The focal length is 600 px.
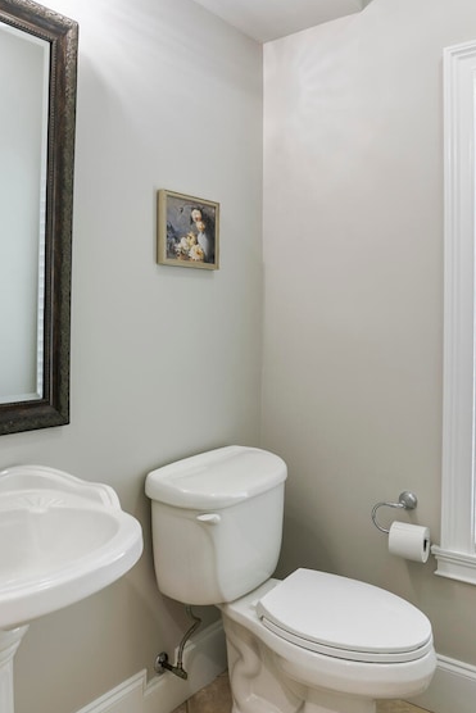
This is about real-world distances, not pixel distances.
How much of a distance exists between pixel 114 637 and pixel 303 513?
2.72 ft

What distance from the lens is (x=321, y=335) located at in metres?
2.25

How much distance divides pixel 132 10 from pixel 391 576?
79.2 inches

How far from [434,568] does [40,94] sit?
1861 mm

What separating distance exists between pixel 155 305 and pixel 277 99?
103cm

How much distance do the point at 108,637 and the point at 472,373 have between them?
1354mm

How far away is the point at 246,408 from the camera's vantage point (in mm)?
2343

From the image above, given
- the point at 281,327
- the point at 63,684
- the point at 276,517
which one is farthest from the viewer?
the point at 281,327

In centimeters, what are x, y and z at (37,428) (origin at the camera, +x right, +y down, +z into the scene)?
(-52, 18, 154)

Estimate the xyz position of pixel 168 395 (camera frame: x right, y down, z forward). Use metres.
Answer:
(-0.23, 0.12, 1.97)

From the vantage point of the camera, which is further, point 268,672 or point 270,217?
point 270,217

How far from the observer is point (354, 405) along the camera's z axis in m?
2.18

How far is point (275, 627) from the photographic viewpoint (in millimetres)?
1699

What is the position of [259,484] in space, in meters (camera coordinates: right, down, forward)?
(0.06, 0.38, 1.87)

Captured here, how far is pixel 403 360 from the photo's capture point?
2073 mm

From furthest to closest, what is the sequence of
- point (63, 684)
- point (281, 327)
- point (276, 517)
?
point (281, 327) → point (276, 517) → point (63, 684)

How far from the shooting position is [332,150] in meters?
2.19

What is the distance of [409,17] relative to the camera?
2000 mm

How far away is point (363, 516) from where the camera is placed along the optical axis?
218 centimetres

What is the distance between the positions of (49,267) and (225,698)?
5.08 ft

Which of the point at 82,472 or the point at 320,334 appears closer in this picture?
the point at 82,472

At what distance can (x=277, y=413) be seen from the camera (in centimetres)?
237

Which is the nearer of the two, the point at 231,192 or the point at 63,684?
the point at 63,684
